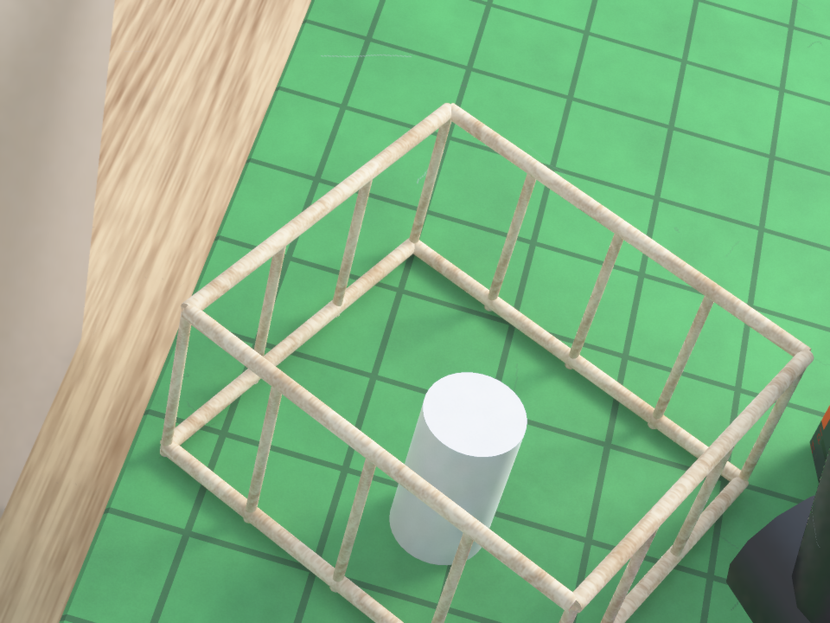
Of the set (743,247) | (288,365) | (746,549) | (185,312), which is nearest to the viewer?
(746,549)

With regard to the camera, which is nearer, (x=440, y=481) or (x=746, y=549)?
(x=746, y=549)

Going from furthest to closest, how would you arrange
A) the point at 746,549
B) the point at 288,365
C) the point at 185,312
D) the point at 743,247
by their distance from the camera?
the point at 743,247 > the point at 288,365 > the point at 185,312 > the point at 746,549

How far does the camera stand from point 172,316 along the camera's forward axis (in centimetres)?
193.8

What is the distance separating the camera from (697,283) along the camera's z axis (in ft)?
2.784

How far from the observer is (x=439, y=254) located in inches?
37.44

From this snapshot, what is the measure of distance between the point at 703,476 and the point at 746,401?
16.2 centimetres

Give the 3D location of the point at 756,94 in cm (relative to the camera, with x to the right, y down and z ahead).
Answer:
(17.9, -11.4, 107.8)

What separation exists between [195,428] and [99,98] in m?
0.834

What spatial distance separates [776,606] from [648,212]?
0.358 metres

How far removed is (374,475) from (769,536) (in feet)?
0.760

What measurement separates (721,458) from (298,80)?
1.104 ft

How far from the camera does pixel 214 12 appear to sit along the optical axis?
2225mm

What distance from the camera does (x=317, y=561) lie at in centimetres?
82.8

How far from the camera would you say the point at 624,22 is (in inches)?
43.17

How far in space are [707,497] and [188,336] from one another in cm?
21.9

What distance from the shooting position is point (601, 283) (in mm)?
886

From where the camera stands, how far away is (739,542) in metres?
0.884

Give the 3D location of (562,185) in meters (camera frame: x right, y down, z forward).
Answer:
(0.062, -0.053, 0.870)

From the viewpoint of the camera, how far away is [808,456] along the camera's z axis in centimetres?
92.3

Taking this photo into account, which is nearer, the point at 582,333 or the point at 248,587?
the point at 248,587

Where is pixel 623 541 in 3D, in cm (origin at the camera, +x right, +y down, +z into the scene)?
(7.7, 8.4, 75.4)

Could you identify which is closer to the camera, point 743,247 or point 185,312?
point 185,312
